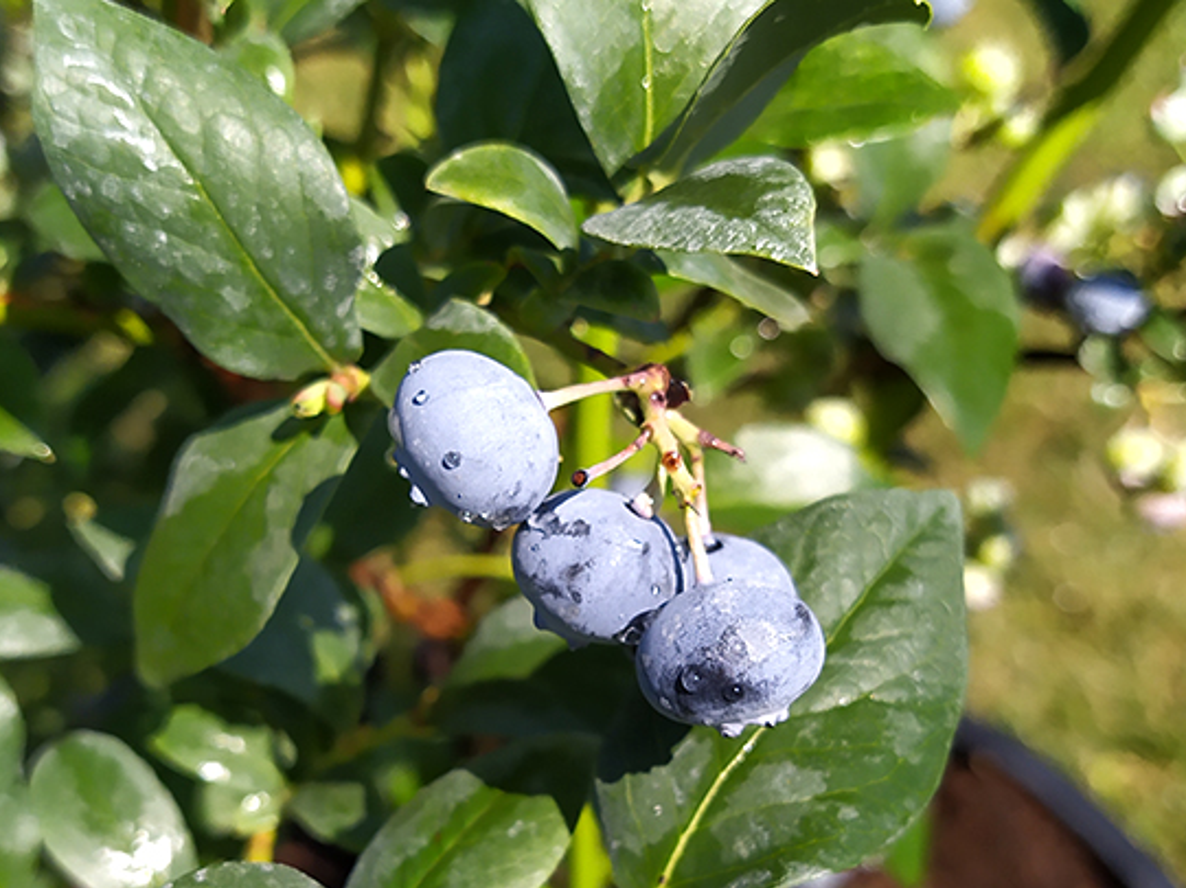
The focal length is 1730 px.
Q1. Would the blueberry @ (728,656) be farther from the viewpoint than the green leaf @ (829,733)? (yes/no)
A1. no

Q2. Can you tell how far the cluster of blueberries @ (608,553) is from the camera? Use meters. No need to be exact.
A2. That's 0.14 meters.

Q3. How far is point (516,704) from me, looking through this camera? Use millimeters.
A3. I'd estimate 210 millimeters.

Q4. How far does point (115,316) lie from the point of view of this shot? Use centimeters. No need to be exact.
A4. I'd say 20 centimeters.

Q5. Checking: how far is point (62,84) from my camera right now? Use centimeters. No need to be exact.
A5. 14 centimeters, roughly.

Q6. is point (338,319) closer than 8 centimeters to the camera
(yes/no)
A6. no

